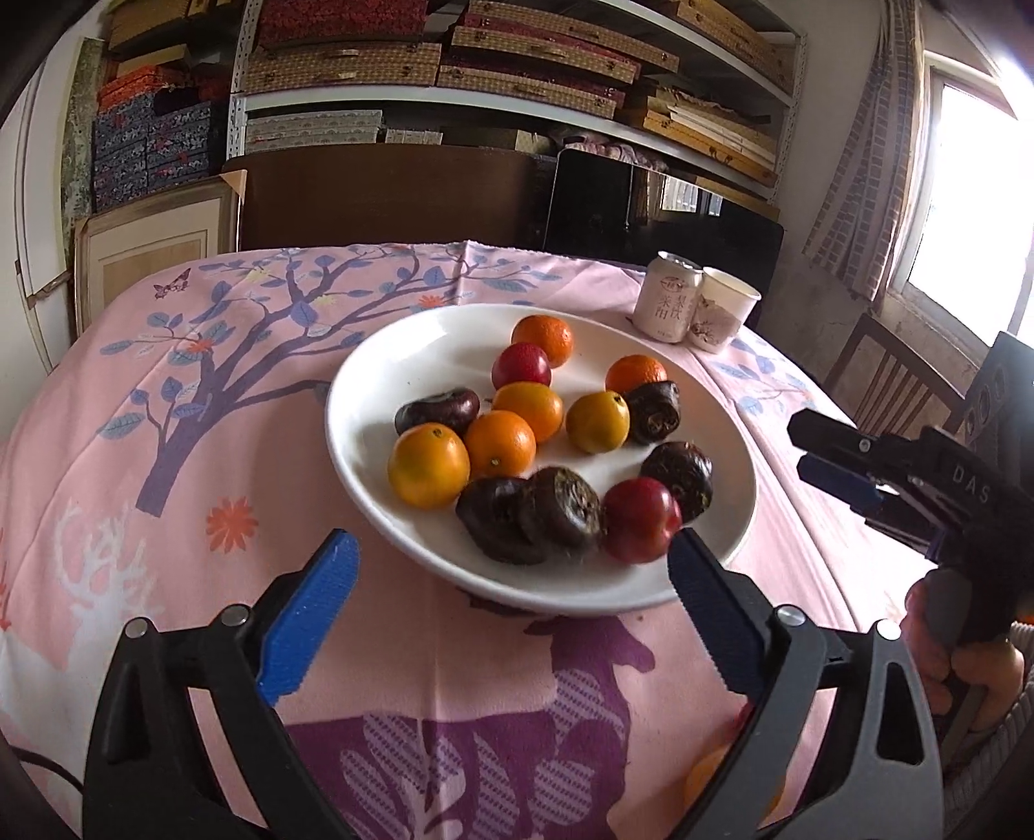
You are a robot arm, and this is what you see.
Q: I'd like to know the width of the orange-yellow fruit @ (428, 464). Use cm.
A: 3.7
Q: Could you estimate how far the can @ (673, 278) is from the camera? Use cm.
A: 36.5
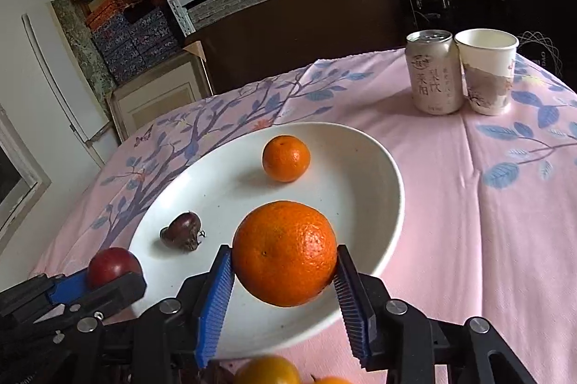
Q: I'd like to know the width of the large orange @ (283, 254). Use cm.
A: 4.3
Q: Could you estimate how far the plate @ (351, 181) is from the camera? Use cm.
A: 25.4
